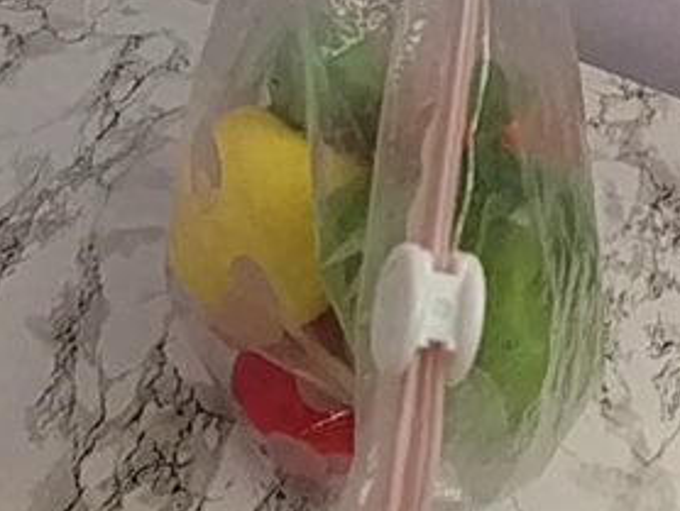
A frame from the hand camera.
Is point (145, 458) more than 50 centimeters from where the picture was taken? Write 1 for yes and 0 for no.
0
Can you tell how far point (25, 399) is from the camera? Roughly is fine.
approx. 35 centimeters
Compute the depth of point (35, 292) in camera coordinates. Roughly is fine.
approx. 40 centimeters
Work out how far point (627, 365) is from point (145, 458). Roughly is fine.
approx. 25 centimeters
